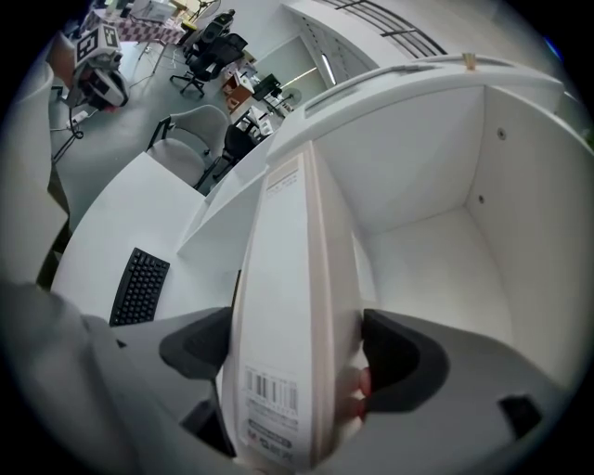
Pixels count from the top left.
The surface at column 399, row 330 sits 0.041 meters from the camera.
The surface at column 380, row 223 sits 0.257 meters from the camera.
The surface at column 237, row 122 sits 2.032 meters from the camera.
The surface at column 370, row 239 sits 0.290 meters from the camera.
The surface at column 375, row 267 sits 0.260 meters from the camera.
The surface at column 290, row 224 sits 0.070 meters from the camera.
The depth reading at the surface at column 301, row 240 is 0.062 meters.
